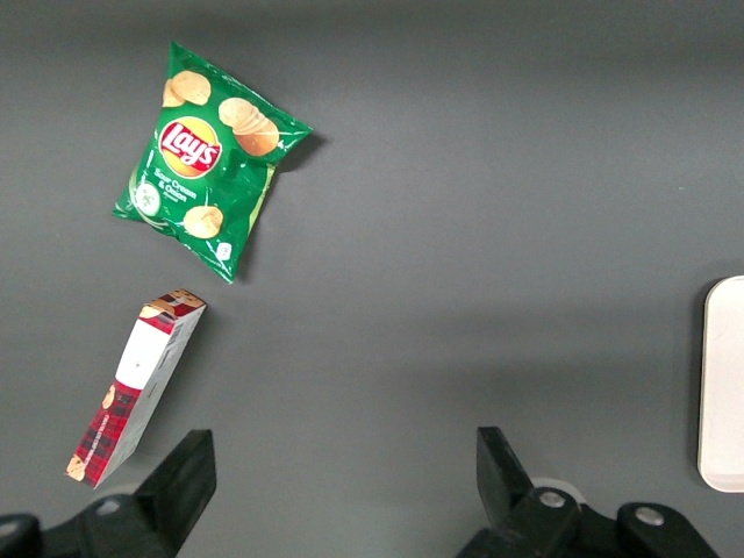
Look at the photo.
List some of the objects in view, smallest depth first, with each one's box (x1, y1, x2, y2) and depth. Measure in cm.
1. green chip bag: [113, 43, 312, 284]; 47.2 cm
2. red cookie box: [66, 289, 207, 488]; 48.5 cm

